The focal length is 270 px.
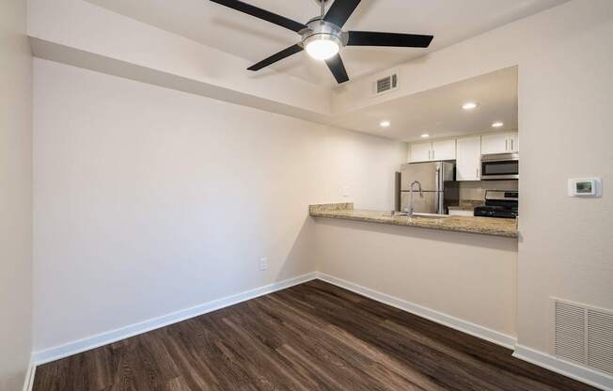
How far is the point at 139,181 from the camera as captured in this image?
2270mm

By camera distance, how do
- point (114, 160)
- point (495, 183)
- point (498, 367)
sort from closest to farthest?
point (498, 367) → point (114, 160) → point (495, 183)

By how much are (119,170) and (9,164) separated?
913 mm

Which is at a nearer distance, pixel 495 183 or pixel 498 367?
pixel 498 367

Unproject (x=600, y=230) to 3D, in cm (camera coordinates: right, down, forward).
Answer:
(180, 22, 164)

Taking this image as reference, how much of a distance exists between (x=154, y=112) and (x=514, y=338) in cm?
342

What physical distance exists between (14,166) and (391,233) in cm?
283

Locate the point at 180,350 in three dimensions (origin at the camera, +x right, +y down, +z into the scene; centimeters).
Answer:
(-97, 118, 205)

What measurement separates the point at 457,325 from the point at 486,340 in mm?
229

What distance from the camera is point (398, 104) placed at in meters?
2.85

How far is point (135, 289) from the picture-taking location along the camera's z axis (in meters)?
2.27

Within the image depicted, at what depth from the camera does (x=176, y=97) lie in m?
2.46

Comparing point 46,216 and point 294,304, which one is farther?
point 294,304

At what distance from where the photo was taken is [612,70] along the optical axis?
1592 millimetres

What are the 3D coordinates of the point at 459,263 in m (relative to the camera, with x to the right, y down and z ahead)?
(1.32, 0.59, 2.30)

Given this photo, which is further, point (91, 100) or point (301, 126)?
point (301, 126)

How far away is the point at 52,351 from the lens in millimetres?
1915

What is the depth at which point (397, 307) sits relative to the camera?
2.73 metres

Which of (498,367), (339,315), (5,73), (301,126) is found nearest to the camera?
(5,73)

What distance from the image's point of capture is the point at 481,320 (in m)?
2.19

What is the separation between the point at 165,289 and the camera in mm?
2426

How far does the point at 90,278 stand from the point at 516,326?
3244 millimetres

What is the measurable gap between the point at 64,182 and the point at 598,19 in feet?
12.1
